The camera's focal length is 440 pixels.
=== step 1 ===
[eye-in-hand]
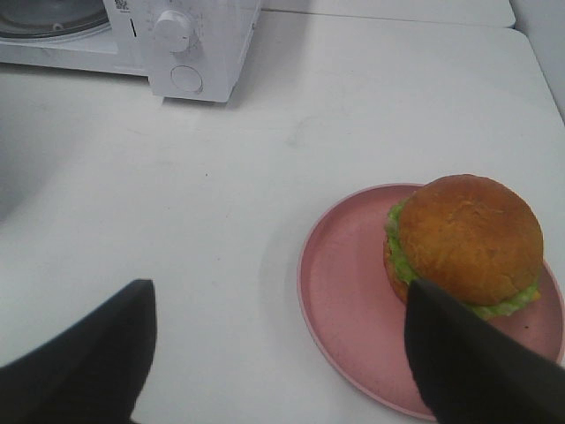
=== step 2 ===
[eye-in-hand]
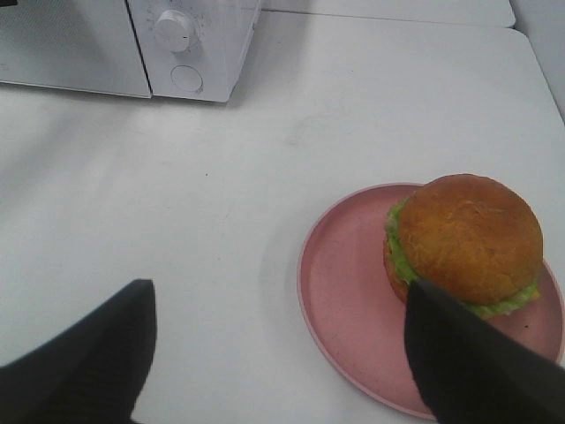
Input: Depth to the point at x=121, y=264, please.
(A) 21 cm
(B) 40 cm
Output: B
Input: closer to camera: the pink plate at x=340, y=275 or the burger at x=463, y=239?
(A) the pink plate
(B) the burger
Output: B
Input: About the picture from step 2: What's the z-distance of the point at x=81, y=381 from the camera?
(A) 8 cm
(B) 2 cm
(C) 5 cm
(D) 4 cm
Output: A
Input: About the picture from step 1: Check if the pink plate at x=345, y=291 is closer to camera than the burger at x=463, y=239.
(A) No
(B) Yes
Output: A
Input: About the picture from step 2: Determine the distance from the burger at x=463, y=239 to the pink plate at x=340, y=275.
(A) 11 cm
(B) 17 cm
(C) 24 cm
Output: A
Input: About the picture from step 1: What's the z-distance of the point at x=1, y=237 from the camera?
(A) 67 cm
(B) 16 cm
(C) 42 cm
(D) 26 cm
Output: C
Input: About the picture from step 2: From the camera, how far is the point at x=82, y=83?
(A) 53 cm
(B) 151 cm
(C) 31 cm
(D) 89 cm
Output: A
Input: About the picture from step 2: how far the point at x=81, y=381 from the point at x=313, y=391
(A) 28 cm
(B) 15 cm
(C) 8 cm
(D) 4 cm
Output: A
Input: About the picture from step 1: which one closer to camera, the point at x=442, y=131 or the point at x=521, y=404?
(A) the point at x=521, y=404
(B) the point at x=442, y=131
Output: A
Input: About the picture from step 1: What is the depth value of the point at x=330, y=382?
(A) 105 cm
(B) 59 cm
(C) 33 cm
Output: C
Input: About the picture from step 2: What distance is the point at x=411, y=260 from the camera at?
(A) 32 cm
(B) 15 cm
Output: A
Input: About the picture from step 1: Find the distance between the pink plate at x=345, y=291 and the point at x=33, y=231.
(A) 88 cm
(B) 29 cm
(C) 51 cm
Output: B
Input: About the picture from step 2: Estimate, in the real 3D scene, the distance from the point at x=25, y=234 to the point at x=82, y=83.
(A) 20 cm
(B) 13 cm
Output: A
